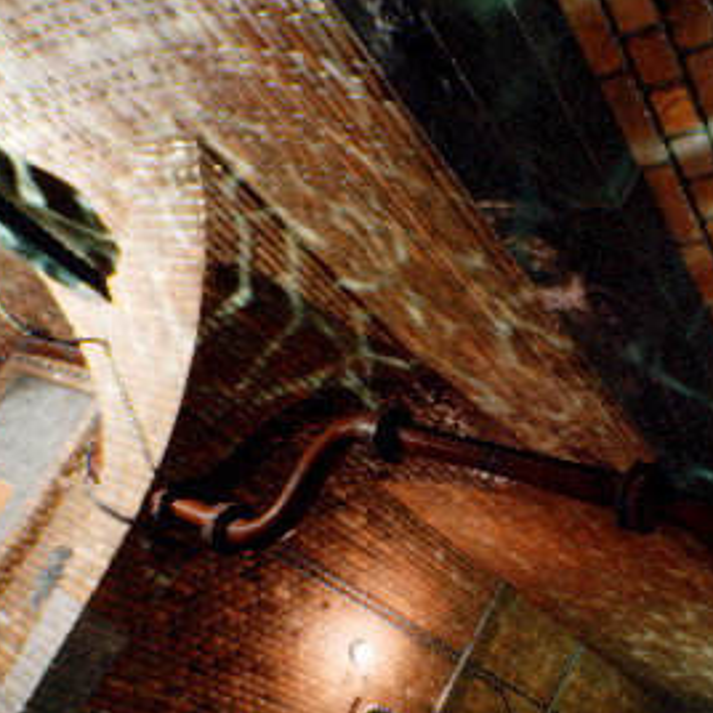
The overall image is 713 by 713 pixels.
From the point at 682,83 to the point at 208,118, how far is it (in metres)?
2.83

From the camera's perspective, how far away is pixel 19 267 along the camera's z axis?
9.78 metres

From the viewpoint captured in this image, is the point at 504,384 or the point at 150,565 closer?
the point at 504,384

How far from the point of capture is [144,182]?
562 centimetres

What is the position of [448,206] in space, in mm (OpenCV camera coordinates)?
(389, -563, 3584)

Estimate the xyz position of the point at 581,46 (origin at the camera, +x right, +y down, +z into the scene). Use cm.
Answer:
(59, -76, 231)

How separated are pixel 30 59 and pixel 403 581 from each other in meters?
5.76

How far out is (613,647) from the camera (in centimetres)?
1090

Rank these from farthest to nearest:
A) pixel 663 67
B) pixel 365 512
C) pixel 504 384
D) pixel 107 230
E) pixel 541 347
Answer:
1. pixel 365 512
2. pixel 107 230
3. pixel 504 384
4. pixel 541 347
5. pixel 663 67

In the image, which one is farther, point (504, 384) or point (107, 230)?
point (107, 230)

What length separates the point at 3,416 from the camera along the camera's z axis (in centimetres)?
970

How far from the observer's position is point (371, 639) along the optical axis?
870 cm

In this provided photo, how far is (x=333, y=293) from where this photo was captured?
558 cm

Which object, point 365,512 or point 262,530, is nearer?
point 262,530

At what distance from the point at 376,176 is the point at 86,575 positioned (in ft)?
14.2

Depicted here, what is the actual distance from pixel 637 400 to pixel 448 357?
2205 millimetres

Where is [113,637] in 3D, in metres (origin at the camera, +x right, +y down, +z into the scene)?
(-1.86, 2.21, 6.75)

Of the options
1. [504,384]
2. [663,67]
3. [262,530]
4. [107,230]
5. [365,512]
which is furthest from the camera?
[365,512]

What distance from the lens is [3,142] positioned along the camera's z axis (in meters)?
5.93

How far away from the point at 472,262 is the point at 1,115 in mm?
3145

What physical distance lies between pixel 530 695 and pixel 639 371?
8.73m

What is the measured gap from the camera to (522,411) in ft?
18.3

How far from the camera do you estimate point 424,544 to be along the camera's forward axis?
906cm
